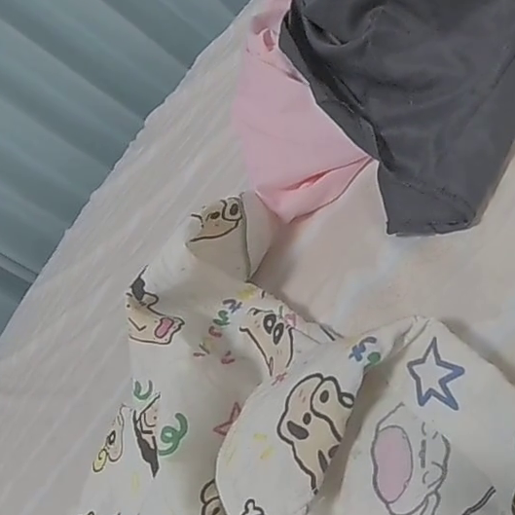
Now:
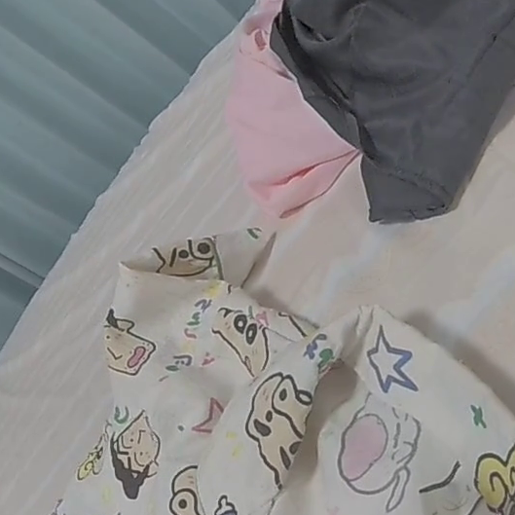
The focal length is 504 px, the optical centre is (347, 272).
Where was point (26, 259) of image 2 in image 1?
[22, 257]
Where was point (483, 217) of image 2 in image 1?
[507, 235]
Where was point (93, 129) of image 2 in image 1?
[90, 126]
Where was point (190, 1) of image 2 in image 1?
out of view
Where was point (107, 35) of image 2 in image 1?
[102, 28]
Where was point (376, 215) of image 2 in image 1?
[394, 227]
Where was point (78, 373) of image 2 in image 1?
[76, 375]
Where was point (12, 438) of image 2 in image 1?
[8, 439]
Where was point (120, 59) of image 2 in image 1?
[115, 52]
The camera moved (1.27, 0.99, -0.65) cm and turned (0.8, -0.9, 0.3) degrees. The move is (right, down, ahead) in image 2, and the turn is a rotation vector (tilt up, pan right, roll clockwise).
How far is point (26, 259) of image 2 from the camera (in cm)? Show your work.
Same point in image 1: (22, 257)
Lens distortion: too large to triangulate
Depth by eye ≈ 143.4 cm
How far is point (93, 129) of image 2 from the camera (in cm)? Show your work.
Same point in image 1: (90, 126)
Lens distortion: too large to triangulate
Depth by eye ≈ 133.9 cm
